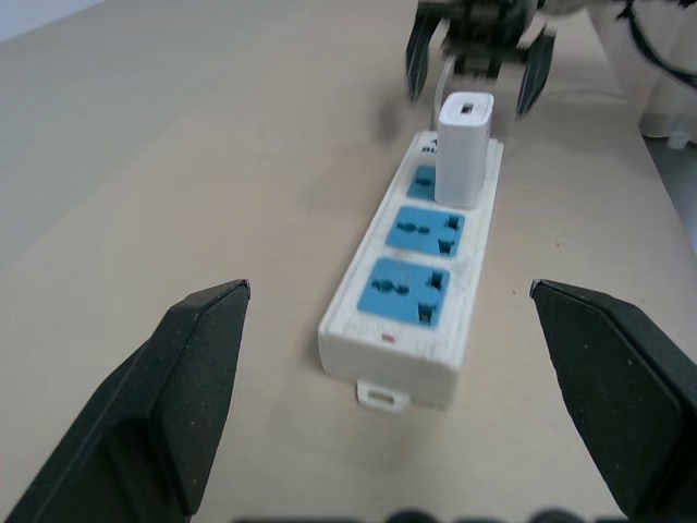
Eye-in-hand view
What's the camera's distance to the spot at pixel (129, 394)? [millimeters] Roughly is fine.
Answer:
61 millimeters.
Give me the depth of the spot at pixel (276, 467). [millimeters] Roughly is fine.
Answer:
155 millimeters.
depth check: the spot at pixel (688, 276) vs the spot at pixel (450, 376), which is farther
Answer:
The spot at pixel (688, 276).
